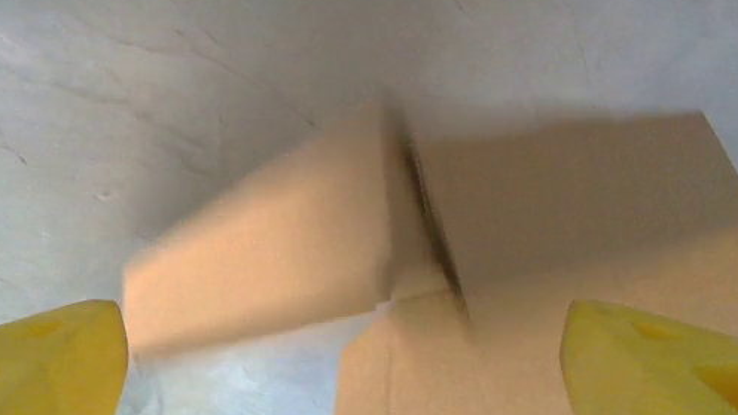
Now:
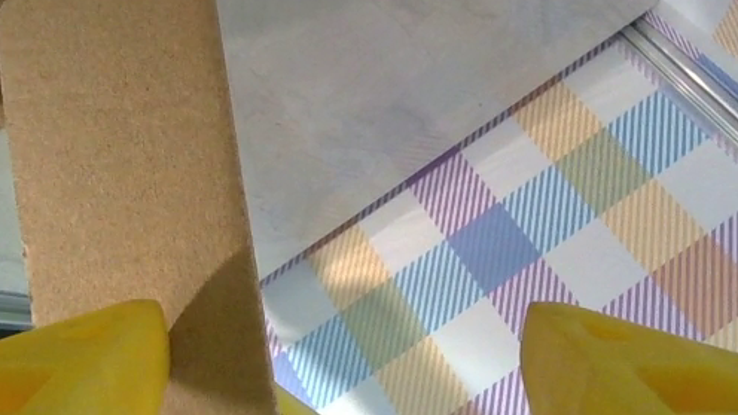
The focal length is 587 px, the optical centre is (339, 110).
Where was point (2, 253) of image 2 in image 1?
[139, 408]
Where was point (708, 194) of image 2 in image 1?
out of view
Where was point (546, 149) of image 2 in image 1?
hidden
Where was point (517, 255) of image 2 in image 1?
out of view
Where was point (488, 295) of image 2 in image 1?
out of view
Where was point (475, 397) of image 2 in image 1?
out of view
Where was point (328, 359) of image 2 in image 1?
out of view
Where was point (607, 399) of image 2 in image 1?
on the gripper
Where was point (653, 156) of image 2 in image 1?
out of view
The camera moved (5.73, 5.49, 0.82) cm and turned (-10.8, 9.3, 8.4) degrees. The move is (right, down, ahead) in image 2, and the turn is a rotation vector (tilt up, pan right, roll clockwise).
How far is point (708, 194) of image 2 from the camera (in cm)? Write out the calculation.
Match in image 1: out of view, so can't triangulate
Depth ≈ 72.6 cm
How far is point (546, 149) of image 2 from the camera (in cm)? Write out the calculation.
Match in image 1: hidden, so can't triangulate
Depth ≈ 80.0 cm
